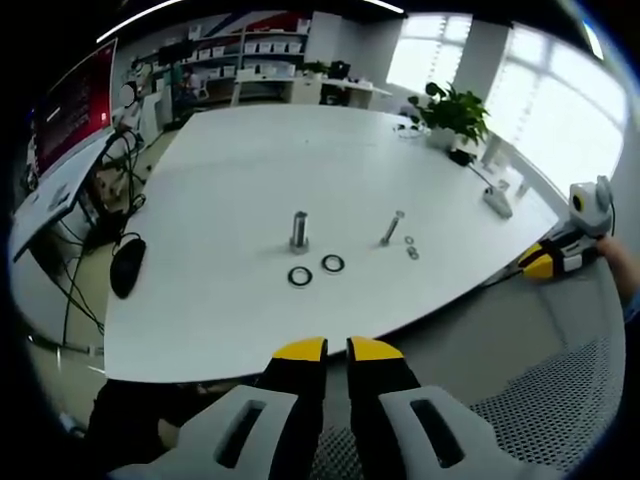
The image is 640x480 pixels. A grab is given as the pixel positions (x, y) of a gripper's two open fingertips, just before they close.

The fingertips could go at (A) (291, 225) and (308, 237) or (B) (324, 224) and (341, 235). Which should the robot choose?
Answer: A

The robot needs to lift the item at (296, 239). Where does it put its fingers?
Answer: [[286, 230], [313, 232]]

